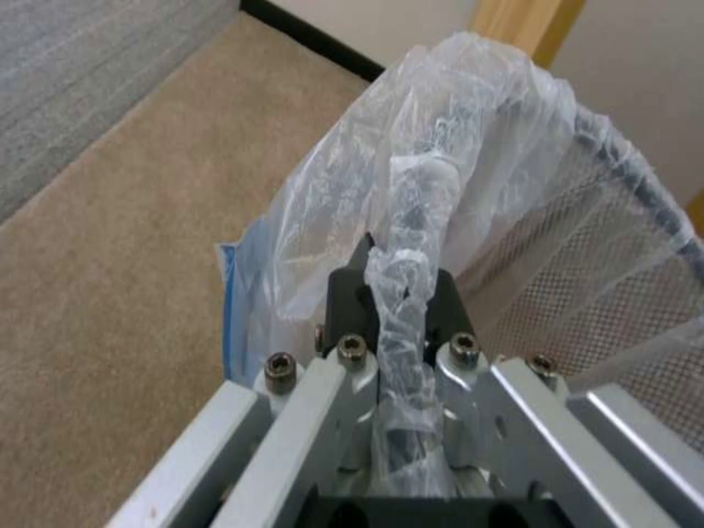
Need to know the nearer one: the bunched bag at (411,205) or the surface at (79,72).
the bunched bag at (411,205)

Is the surface at (75,285) out past 20 cm from the camera?
yep

Check which of the surface at (677,72) and the surface at (508,91) is farther from the camera.
the surface at (677,72)

